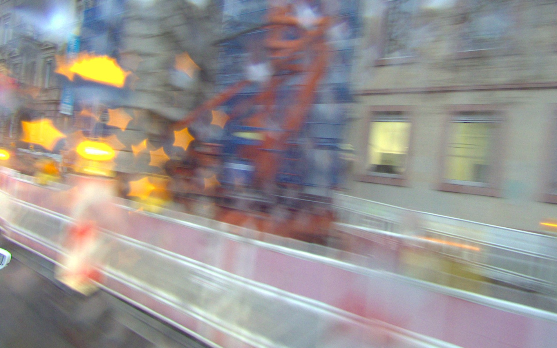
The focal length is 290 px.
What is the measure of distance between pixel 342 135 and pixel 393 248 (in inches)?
170

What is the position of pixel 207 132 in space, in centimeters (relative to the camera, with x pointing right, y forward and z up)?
(-162, 641, 105)

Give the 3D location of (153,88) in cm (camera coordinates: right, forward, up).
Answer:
(-193, 437, 137)

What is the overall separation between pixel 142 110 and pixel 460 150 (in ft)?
42.5

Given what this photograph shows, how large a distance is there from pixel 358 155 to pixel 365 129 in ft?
2.62

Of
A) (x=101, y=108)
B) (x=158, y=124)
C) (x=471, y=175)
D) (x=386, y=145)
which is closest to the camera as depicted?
(x=158, y=124)

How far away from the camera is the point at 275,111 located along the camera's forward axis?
6.10 metres

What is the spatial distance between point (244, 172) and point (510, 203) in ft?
23.0

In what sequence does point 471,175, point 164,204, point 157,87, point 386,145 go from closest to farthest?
point 164,204 < point 157,87 < point 471,175 < point 386,145

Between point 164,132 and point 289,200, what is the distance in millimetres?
5921

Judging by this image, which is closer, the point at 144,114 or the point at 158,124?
the point at 144,114

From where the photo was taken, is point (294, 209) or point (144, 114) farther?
point (294, 209)

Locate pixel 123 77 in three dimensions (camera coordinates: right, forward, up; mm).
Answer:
(-2423, 4436, 1550)

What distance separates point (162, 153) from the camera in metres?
5.40

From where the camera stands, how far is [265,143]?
531 cm

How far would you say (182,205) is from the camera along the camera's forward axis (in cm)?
534

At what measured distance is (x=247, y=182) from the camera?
486 cm

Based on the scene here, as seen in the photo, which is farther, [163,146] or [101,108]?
[101,108]

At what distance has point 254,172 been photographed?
5132 millimetres

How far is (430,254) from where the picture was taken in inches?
198

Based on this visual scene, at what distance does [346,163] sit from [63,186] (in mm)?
7924

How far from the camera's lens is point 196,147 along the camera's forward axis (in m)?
6.80

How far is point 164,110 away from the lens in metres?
4.70
